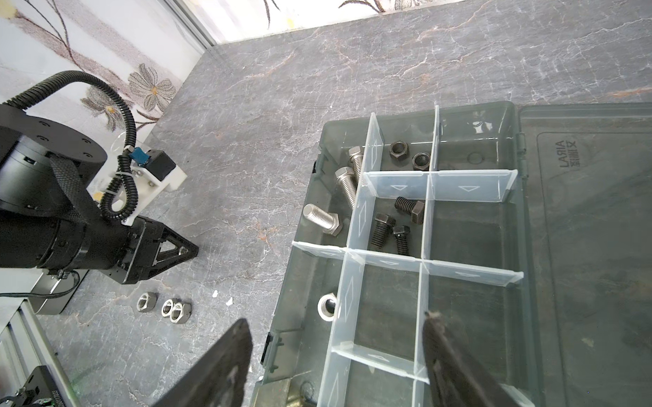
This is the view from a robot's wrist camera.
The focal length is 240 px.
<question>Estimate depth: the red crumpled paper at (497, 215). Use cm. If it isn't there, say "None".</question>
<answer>None</answer>
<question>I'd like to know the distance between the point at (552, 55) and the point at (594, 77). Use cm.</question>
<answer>4.8</answer>
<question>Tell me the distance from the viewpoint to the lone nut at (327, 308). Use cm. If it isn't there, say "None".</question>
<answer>24.7</answer>
